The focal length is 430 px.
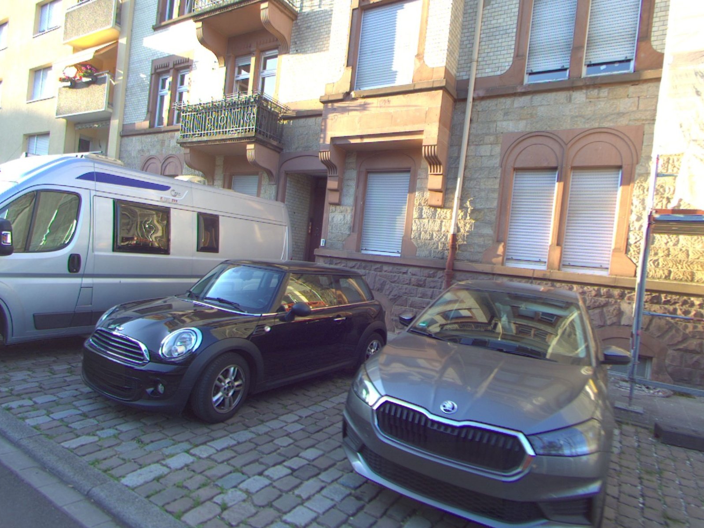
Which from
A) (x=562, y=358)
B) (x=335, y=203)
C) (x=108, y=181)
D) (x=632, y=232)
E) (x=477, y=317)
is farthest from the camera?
(x=335, y=203)

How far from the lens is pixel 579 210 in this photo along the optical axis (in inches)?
304

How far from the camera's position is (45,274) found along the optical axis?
500 cm

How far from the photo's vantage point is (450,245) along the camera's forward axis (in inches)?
338

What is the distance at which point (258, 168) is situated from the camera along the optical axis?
1117 cm

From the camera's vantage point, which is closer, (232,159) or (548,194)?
(548,194)

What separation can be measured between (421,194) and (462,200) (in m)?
0.91

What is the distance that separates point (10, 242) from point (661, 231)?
8.18 meters

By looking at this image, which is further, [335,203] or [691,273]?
[335,203]

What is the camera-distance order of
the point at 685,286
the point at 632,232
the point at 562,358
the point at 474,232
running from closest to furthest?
the point at 562,358 → the point at 685,286 → the point at 632,232 → the point at 474,232

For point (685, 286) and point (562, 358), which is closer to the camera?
point (562, 358)

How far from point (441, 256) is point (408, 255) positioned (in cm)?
74

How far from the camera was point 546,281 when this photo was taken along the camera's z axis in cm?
764

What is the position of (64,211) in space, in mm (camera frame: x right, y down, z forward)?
(-3676, -640, 5659)

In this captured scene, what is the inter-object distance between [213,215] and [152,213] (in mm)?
979

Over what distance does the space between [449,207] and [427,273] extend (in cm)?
135

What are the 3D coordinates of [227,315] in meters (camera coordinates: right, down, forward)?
(-1.19, 0.48, 4.17)

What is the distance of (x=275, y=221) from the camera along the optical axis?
26.8 feet

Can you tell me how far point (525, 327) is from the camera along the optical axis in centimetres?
504

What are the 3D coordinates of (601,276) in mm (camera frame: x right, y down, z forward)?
(4168, 197, 7160)

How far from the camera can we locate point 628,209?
7.17 metres

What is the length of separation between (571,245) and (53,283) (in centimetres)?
789

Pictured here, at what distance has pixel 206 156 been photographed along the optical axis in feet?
40.9
